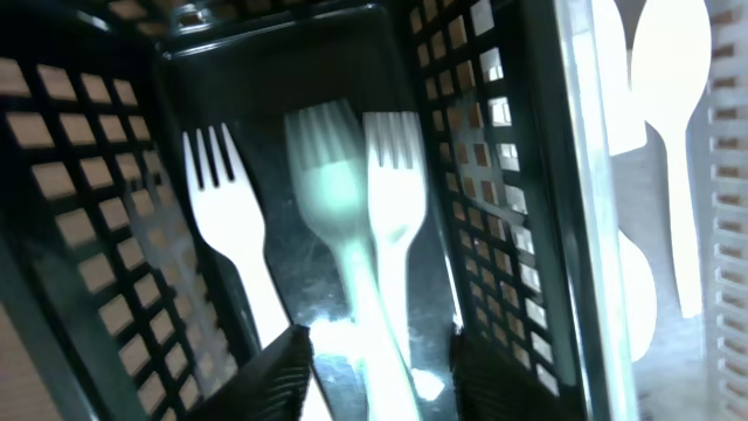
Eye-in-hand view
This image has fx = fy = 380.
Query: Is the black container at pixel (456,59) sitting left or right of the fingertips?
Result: Right
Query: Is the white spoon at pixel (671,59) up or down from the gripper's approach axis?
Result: Up
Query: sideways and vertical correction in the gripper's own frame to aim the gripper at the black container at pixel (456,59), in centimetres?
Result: Right by 2.5 centimetres, then up by 6.3 centimetres
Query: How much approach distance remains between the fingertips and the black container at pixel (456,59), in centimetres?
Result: 5.6 centimetres
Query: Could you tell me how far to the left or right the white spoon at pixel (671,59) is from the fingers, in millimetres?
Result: Right by 135 millimetres
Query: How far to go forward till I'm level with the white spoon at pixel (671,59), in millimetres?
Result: 115 millimetres
